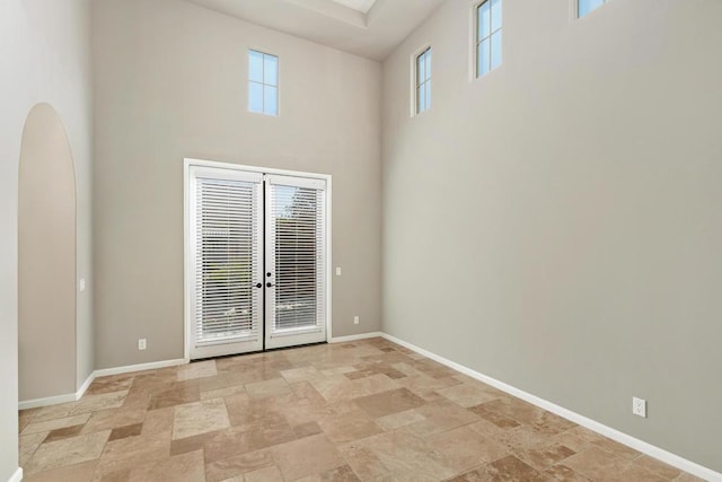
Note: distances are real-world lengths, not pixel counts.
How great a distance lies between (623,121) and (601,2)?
108cm

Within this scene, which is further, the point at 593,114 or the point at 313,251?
the point at 313,251

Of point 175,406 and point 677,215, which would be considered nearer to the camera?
point 677,215

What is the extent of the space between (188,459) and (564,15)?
4747 millimetres

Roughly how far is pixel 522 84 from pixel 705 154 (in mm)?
1701

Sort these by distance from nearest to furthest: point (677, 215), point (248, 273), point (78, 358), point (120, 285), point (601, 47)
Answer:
point (677, 215), point (601, 47), point (78, 358), point (120, 285), point (248, 273)

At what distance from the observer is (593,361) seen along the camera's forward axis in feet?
9.43

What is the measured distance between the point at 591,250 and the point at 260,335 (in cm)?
415

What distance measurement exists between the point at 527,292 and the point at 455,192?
1522 mm

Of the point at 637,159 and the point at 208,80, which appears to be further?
the point at 208,80

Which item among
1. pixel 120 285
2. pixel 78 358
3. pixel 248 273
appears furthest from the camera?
pixel 248 273

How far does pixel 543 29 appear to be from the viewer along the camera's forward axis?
3285 mm

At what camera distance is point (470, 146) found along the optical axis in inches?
162

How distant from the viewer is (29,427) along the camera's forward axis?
2.90m

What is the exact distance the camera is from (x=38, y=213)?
3291 mm

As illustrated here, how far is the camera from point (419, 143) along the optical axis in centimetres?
501

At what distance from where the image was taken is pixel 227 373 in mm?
4156

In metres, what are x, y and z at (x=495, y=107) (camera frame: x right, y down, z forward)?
(1.47, -1.45, 3.79)

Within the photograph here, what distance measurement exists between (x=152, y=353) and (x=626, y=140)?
5.36 meters

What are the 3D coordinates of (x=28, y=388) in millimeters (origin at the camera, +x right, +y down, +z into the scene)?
(-3107, 1382, 3240)

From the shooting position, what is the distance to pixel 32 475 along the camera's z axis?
2.29 metres

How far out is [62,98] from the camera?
3.14m

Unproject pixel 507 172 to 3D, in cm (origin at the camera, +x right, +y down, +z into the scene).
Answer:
(154, -73, 365)
